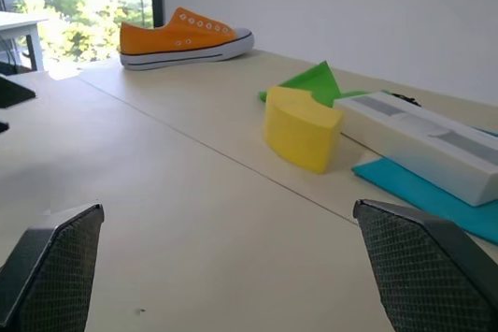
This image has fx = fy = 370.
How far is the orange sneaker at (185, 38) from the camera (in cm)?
67.3
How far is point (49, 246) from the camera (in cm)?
7.0
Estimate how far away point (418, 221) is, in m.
0.08
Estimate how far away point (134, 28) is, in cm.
65.9
